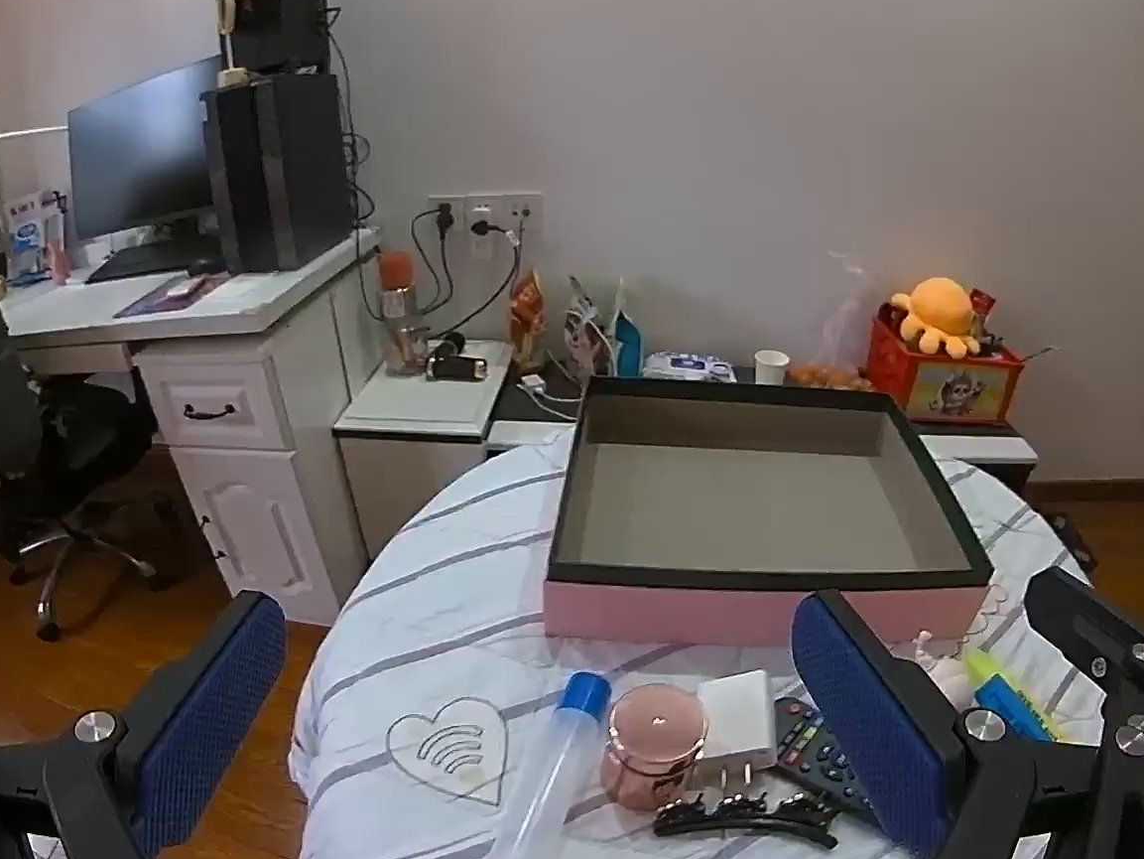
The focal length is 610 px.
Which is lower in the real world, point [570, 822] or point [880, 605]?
point [570, 822]
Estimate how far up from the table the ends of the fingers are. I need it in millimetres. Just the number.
194
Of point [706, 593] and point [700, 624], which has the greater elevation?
point [706, 593]
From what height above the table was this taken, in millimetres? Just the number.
291
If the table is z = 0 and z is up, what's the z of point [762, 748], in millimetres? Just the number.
26
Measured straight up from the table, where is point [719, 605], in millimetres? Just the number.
32
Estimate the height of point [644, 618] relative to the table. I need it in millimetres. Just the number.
19
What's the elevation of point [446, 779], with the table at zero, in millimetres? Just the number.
0
